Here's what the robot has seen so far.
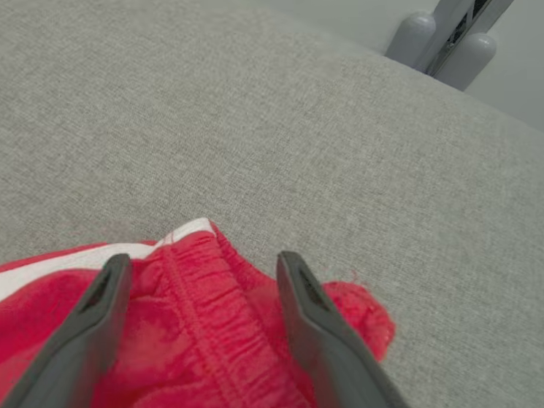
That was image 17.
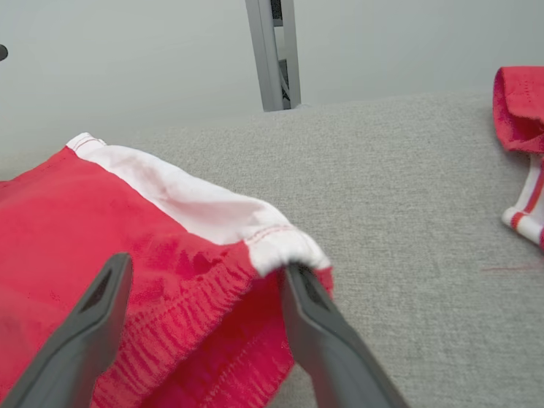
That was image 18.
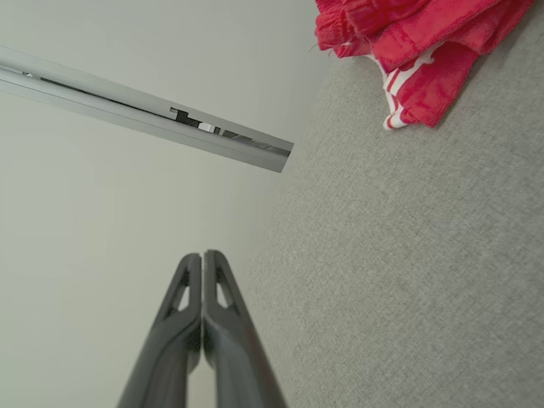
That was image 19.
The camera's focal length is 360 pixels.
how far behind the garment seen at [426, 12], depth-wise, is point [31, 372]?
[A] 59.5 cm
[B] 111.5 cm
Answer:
[A]
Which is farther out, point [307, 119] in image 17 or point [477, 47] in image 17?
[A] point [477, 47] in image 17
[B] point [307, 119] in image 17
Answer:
[A]
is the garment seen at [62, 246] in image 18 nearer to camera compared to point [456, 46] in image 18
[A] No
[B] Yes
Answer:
[B]
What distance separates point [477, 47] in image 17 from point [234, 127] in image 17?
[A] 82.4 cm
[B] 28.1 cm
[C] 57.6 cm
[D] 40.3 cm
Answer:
[D]
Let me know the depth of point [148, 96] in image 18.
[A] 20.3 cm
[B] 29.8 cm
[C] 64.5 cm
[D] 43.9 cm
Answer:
[C]
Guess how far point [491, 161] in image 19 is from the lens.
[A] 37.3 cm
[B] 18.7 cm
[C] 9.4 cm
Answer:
[B]
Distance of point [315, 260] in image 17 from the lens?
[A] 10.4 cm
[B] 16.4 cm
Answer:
[B]
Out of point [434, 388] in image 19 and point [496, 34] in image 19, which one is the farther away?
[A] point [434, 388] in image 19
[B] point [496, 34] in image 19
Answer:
[B]
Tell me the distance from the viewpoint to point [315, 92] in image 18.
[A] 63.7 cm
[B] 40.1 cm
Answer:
[A]
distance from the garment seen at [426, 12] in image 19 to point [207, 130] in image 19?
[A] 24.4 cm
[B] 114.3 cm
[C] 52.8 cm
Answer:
[C]
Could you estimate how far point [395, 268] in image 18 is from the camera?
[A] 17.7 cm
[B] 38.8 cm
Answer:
[A]
